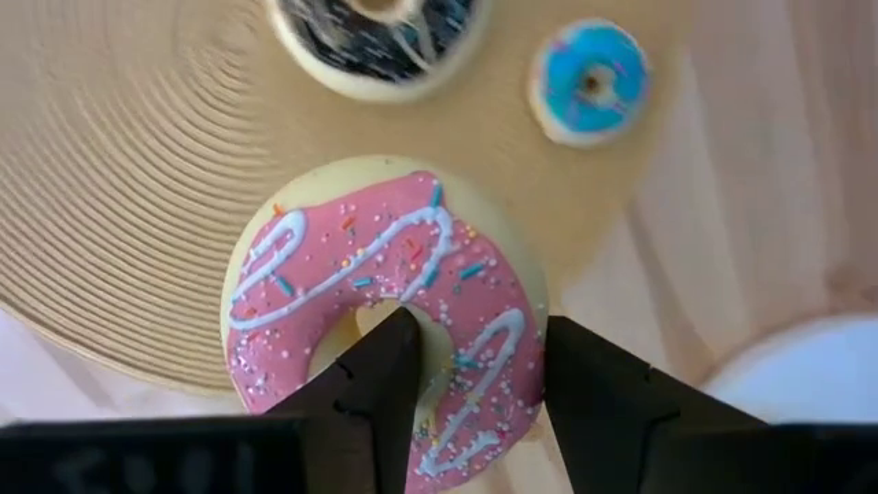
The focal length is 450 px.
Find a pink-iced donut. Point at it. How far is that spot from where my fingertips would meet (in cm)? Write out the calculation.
Where the fingertips would meet: pixel (484, 329), depth ≈ 11.0 cm
Pink-iced donut: pixel (376, 231), depth ≈ 9.1 cm
Forward = object depth - fingertip depth = 9.1 - 11.0 = -1.9 cm
Right of the fingertips ≈ -2.4 cm
Down from the fingertips ≈ -2.3 cm
Distance = √(forward² + right² + down²) = √((-1.9)² + (-2.4)² + (-2.3)²) = 3.8 cm
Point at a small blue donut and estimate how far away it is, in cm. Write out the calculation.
Location: (590, 80)
Edge pixels: (537, 117), (640, 48)
Size in the image = √((640 - 537)² + (117 - 48)²) = 124 px
Physical size ≈ 4.9 cm
Depth = focal length · physical size / size in the image = 450 · 4.9 / 124 = 17.8 cm
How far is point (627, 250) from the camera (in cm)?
22.5
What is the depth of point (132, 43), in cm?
18.4
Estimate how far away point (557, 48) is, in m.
0.180
